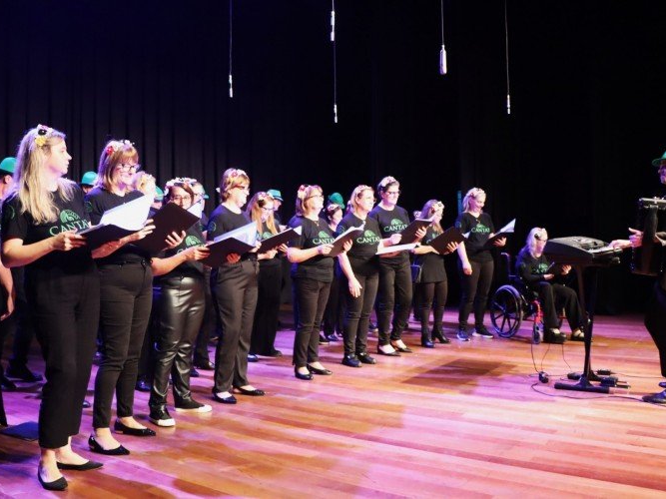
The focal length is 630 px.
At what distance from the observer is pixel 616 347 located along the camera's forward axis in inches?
242

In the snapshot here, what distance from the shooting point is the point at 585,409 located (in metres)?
3.82

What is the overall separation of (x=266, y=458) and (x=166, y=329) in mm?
966

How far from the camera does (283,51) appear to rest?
405 inches

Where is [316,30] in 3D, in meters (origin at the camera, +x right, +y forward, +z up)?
(-0.29, 10.73, 3.70)

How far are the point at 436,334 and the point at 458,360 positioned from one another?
1.00 m

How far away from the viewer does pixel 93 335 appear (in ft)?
8.77

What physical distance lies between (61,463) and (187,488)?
2.03 ft

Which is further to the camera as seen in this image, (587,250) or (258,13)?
(258,13)

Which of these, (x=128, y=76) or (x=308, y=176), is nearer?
(x=128, y=76)

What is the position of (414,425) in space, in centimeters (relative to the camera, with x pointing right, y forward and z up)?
(45, 352, -98)

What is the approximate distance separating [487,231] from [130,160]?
4.65m

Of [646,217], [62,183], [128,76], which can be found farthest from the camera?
[128,76]

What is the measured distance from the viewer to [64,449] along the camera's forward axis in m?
2.80

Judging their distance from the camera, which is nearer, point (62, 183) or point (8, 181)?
point (62, 183)

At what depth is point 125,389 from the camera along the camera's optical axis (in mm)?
3261

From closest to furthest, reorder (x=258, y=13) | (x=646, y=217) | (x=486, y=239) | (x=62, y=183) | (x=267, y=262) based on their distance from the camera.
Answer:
(x=62, y=183) → (x=646, y=217) → (x=267, y=262) → (x=486, y=239) → (x=258, y=13)

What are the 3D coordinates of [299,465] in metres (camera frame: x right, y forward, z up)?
(-0.15, 2.89, -0.98)

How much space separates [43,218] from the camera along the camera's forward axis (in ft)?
8.25

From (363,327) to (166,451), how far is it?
98.2 inches

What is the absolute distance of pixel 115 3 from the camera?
7911mm

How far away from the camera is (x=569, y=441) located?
319 centimetres

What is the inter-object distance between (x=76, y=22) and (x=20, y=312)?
434cm
